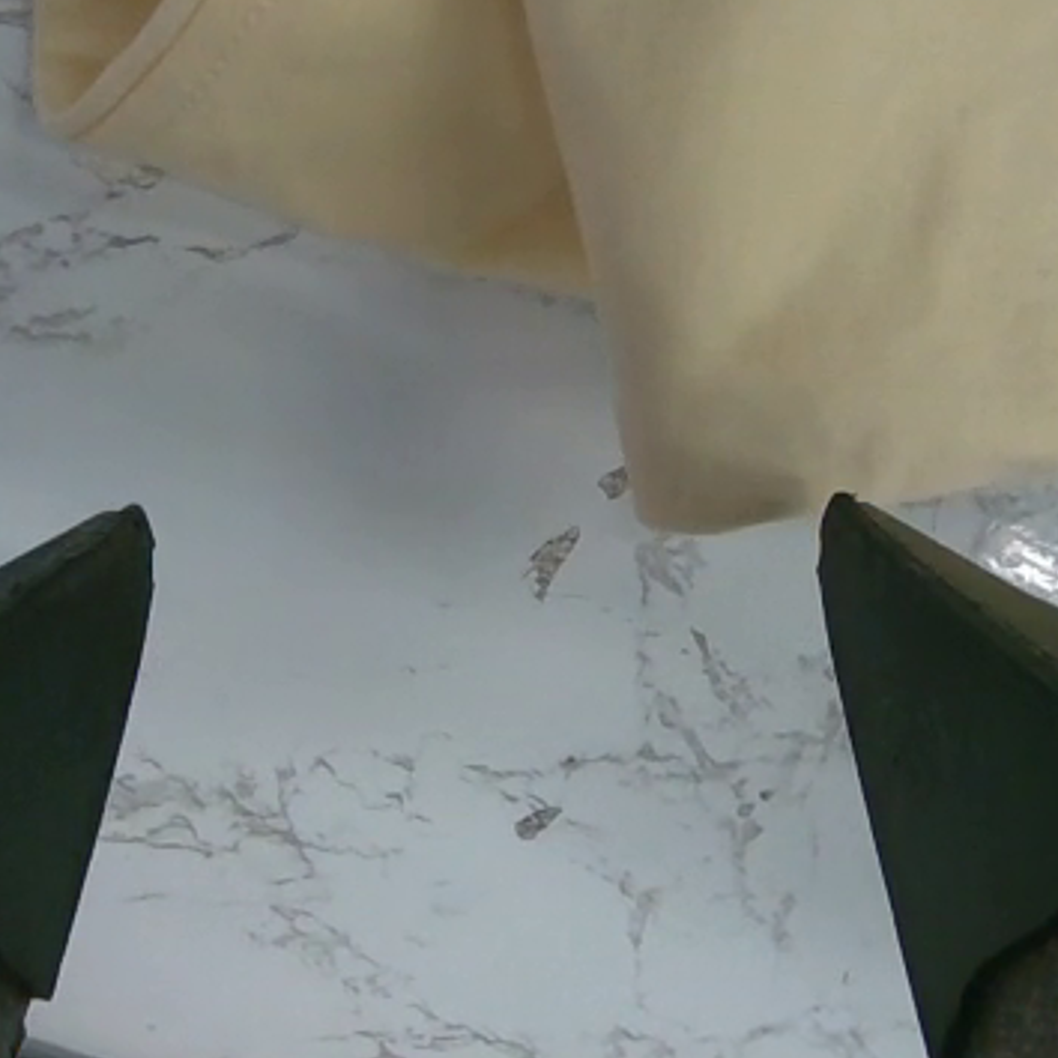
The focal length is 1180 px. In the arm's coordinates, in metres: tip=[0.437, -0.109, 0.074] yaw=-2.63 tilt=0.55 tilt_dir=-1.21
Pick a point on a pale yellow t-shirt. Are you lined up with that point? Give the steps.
Pale yellow t-shirt: pixel (936, 40)
Where the gripper would land: (453, 378)
Offset right in the image ≈ 0.060 m
Offset up in the image ≈ 0.059 m
Image right, in the arm's axes = (cos(yaw), sin(yaw)) = (cos(-2.63), sin(-2.63)) = (-0.872, -0.490)
Image up, in the arm's axes = (-sin(yaw), cos(yaw)) = (0.490, -0.872)
Move = offset right * image right + offset up * image up = 0.060 * (-0.872, -0.490) + 0.059 * (0.490, -0.872) = (-0.023, -0.081) m
Goal = tip + move = (0.437, -0.109) + (-0.023, -0.081) = (0.414, -0.190) m
Length of the move = sqrt((-0.023)^2 + (-0.081)^2) = 0.084 m
Lined up (within 0.02 m)? 0.084 >= 0.02, so no
